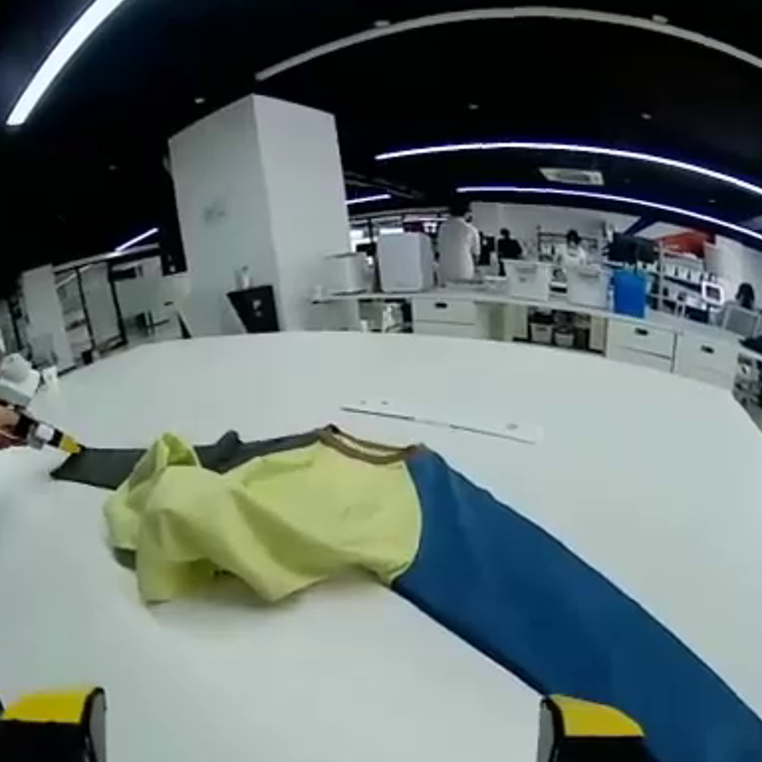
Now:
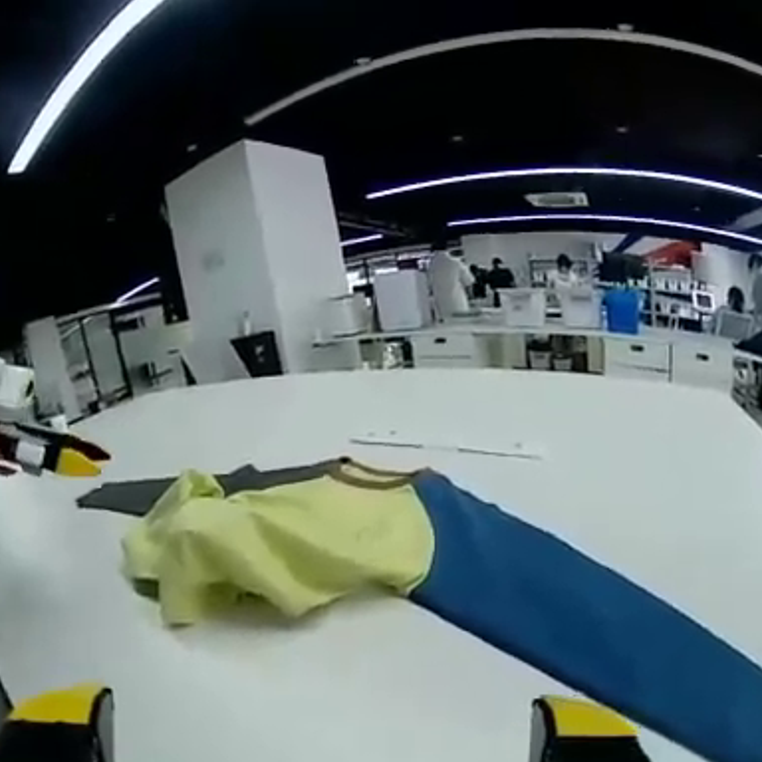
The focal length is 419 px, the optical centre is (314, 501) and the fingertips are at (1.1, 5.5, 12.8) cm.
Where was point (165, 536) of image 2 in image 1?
[144, 510]
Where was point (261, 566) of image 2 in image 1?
[241, 550]
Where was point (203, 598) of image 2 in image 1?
[180, 574]
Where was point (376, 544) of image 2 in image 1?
[362, 525]
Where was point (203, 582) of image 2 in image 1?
[181, 560]
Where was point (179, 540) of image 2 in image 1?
[158, 519]
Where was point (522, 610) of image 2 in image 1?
[505, 609]
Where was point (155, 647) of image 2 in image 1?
[133, 625]
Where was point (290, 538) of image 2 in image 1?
[272, 520]
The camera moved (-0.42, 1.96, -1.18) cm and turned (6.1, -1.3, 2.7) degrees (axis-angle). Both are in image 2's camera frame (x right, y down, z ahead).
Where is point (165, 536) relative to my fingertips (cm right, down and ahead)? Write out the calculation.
Match in image 1: (144, 510)
Lens distortion: small
With the camera's turn undone = (144, 510) rotated by (-6.1, 1.3, -2.7) degrees = (155, 562)
Parallax in y = 562 - 536 = 26 px
Pixels from centre = 562 - 501 = 61 px
Depth = (focal length * move down - pixels from centre * move ahead) / parallax = (419 * 1.96 - 61 * (-1.18)) / 26 = (821.24 - (-71.98)) / 26 = 893.22 / 26 = 34.4 cm
Right of the camera ~ -12.8 cm
Down from the camera ~ 3.0 cm
Offset = (right, down, depth) - fingertips = (-12.8, 3.0, 34.4) - (1.1, 5.5, 12.8) = (-13.9, -2.5, 21.6) cm
Between the fingers? no
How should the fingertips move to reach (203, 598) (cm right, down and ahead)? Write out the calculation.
Match in image 1: (180, 574)
Lens distortion: small
With the camera's turn undone = (180, 574) rotated by (-6.1, 1.3, -2.7) degrees = (192, 627)
Parallax in y = 627 - 598 = 29 px
Pixels from centre = 627 - 501 = 126 px
Depth = (focal length * move down - pixels from centre * move ahead) / parallax = (419 * 1.96 - 126 * (-1.18)) / 29 = (821.24 - (-148.68)) / 29 = 969.92 / 29 = 33.4 cm
Right of the camera ~ -9.2 cm
Down from the camera ~ 8.0 cm
Offset = (right, down, depth) - fingertips = (-9.2, 8.0, 33.4) - (1.1, 5.5, 12.8) = (-10.3, 2.5, 20.6) cm
Between the fingers? no
